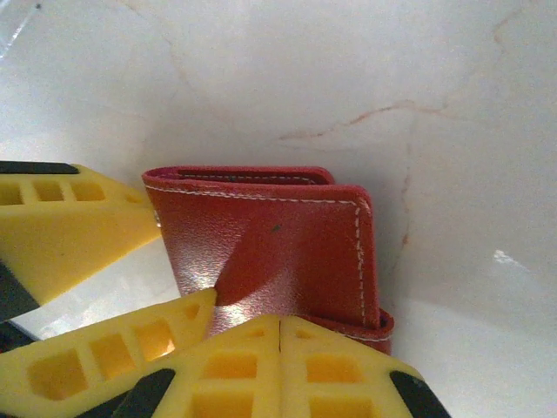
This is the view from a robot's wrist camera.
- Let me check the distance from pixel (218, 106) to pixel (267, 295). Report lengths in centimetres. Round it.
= 6
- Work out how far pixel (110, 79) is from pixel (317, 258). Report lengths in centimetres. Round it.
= 10
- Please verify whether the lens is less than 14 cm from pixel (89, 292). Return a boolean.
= false
